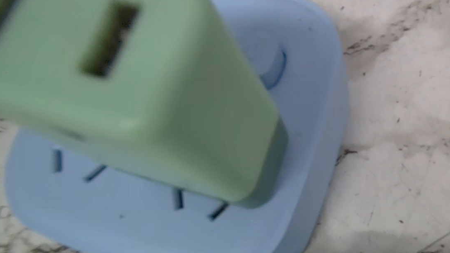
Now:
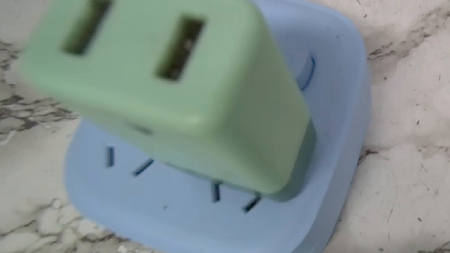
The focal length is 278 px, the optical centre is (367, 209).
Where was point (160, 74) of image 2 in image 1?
[86, 70]
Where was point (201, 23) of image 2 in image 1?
[135, 10]
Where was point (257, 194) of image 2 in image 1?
[223, 201]
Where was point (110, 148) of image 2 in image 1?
[58, 151]
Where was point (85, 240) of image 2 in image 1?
[38, 251]
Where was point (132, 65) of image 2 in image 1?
[51, 59]
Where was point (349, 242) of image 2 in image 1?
[328, 246]
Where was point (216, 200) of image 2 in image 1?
[178, 208]
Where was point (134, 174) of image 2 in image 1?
[85, 180]
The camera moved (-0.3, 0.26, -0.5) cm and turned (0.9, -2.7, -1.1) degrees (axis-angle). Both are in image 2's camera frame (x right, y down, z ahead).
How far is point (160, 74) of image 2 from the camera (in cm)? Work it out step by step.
Match in image 1: (86, 70)
Lens distortion: small, but non-square pixels can throw off triangulation
Depth ≈ 4.6 cm
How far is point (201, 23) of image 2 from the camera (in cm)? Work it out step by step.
Match in image 1: (135, 10)
Lens distortion: small, but non-square pixels can throw off triangulation
Depth ≈ 4.8 cm
